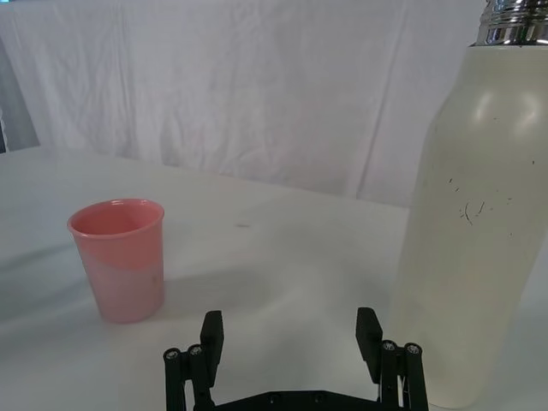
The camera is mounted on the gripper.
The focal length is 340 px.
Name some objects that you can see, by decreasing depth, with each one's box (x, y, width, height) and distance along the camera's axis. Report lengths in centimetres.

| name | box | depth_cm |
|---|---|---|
| white curtain | [0, 0, 485, 205] | 54.3 |
| pink plastic cup | [68, 199, 96, 124] | 23.2 |
| white bottle | [389, 0, 159, 408] | 16.0 |

